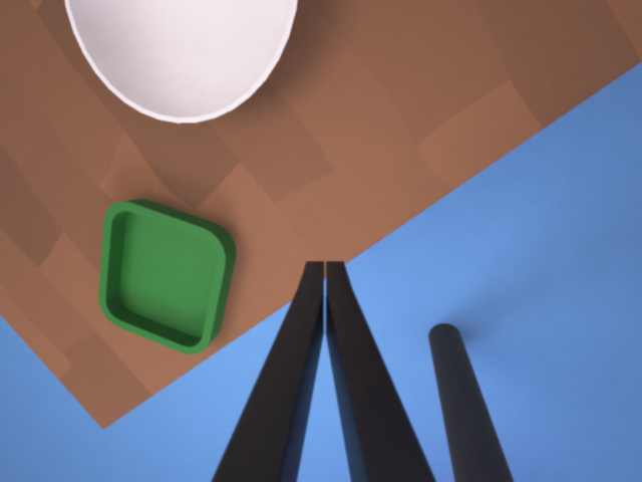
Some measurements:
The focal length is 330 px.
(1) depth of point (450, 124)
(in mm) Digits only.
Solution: 217
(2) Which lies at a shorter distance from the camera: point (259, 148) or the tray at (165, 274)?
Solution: point (259, 148)
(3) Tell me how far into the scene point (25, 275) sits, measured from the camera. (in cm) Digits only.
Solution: 33.3
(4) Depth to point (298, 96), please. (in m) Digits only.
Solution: 0.232
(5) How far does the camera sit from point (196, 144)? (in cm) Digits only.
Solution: 25.8
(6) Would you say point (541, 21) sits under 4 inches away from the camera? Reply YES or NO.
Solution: NO.
